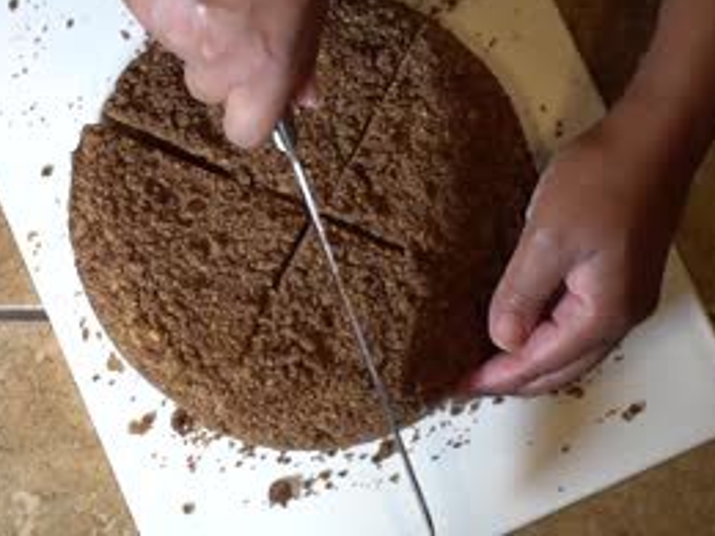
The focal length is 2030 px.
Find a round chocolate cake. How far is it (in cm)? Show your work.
Pixel: (259, 254)
Opposite edges: (105, 325), (518, 133)
Size in the image = √((518 − 105)² + (325 − 133)²) = 455 px
Real size ≈ 22.5 cm
Depth = focal length × real size ÷ size in the image = 2030 × 22.5 ÷ 455 = 100.4 cm
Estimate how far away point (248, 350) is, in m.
0.996
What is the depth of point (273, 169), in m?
1.011
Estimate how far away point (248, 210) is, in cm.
100.5
